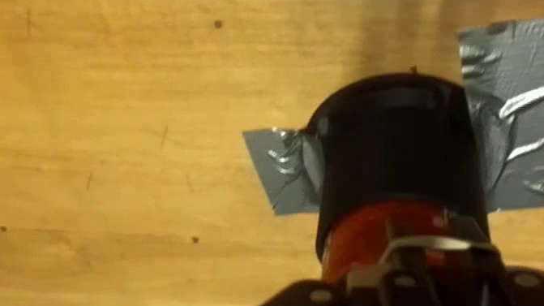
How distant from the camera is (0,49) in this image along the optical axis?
0.301 metres

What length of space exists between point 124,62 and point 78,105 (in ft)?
0.144

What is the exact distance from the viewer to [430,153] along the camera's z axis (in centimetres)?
24.6

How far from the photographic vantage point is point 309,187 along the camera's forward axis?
33.1cm

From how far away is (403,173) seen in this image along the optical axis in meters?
0.236

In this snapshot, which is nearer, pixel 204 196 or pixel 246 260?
pixel 204 196

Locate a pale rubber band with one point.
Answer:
(430,243)

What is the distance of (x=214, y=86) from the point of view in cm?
29.5

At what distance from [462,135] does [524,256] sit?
139 mm

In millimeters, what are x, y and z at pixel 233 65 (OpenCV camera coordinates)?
(-17, -41, 285)

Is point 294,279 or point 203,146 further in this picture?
point 294,279

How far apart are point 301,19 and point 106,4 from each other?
0.086 metres

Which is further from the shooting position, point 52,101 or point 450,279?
point 52,101

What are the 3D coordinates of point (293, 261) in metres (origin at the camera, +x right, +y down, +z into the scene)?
(0.015, 0.072, 0.391)

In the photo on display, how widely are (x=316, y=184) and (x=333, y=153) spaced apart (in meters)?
0.057

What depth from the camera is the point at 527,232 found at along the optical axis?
33.8 cm

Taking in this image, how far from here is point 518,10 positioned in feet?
0.791

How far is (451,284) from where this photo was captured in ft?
0.456
